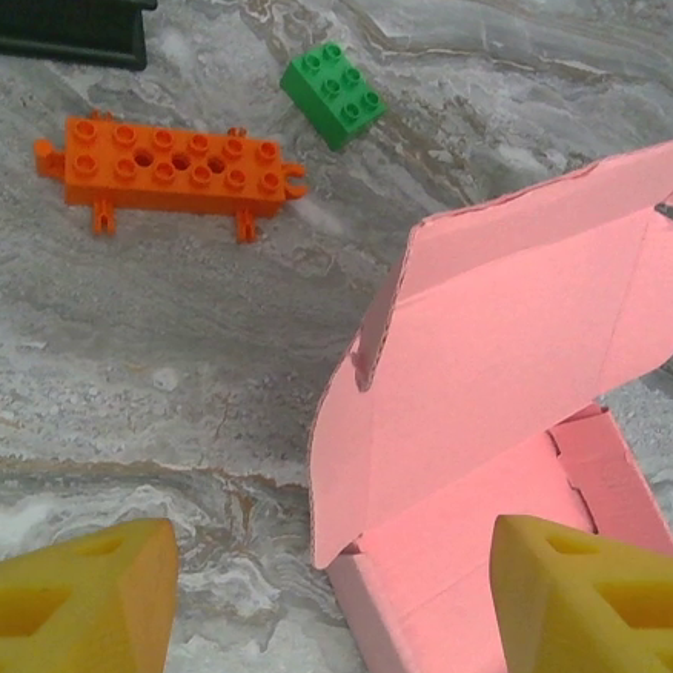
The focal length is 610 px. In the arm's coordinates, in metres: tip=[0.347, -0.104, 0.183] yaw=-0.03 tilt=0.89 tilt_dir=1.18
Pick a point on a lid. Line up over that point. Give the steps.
Lid: at (526, 301)
Spot straight below the gripper: (166, 553)
Gap right in the picture ≈ 0.102 m
Gap up in the picture ≈ 0.083 m
Picture right, in the arm's axes = (cos(yaw), sin(yaw)) = (cos(-0.03), sin(-0.03)) = (1.000, -0.030)
Picture up, in the arm's axes = (-sin(yaw), cos(yaw)) = (0.030, 1.000)
Move = gap right × picture right + gap up × picture up = 0.102 × (1.000, -0.030) + 0.083 × (0.030, 1.000) = (0.104, 0.080) m
Goal = tip + move = (0.347, -0.104) + (0.104, 0.080) = (0.451, -0.024) m
Length of the move = √(0.104² + 0.080²) = 0.131 m
Lined up to begin with (within 0.02 m)? 0.131 ≥ 0.02, so no
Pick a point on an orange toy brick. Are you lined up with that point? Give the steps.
Orange toy brick: at (112, 166)
Spot straight below the gripper: (166, 553)
Gap right in the picture ≈ -0.041 m
Gap up in the picture ≈ 0.153 m
Picture right, in the arm's axes = (cos(yaw), sin(yaw)) = (cos(-0.03), sin(-0.03)) = (1.000, -0.030)
Picture up, in the arm's axes = (-sin(yaw), cos(yaw)) = (0.030, 1.000)
Move = gap right × picture right + gap up × picture up = -0.041 × (1.000, -0.030) + 0.153 × (0.030, 1.000) = (-0.036, 0.154) m
Goal = tip + move = (0.347, -0.104) + (-0.036, 0.154) = (0.311, 0.050) m
Length of the move = √((-0.036)² + 0.154²) = 0.158 m
Lined up (within 0.02 m)? 0.158 ≥ 0.02, so no
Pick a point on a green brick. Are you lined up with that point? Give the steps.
Green brick: at (321, 82)
Spot straight below the gripper: (166, 553)
Gap right in the picture ≈ 0.053 m
Gap up in the picture ≈ 0.229 m
Picture right, in the arm's axes = (cos(yaw), sin(yaw)) = (cos(-0.03), sin(-0.03)) = (1.000, -0.030)
Picture up, in the arm's axes = (-sin(yaw), cos(yaw)) = (0.030, 1.000)
Move = gap right × picture right + gap up × picture up = 0.053 × (1.000, -0.030) + 0.229 × (0.030, 1.000) = (0.060, 0.227) m
Goal = tip + move = (0.347, -0.104) + (0.060, 0.227) = (0.407, 0.123) m
Length of the move = √(0.060² + 0.227²) = 0.235 m
Lined up (within 0.02 m)? 0.235 ≥ 0.02, so no
